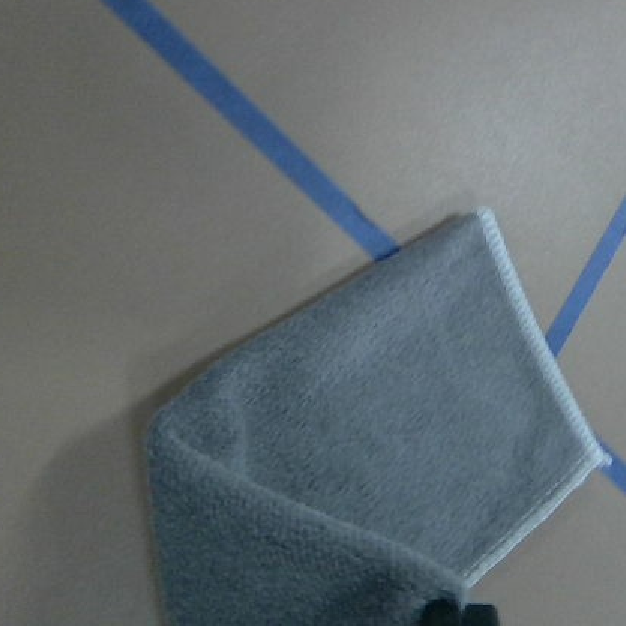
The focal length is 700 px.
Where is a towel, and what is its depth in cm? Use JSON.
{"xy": [349, 469], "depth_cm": 23.7}
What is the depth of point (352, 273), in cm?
24.4
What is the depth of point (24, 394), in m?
0.20
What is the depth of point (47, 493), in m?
0.20
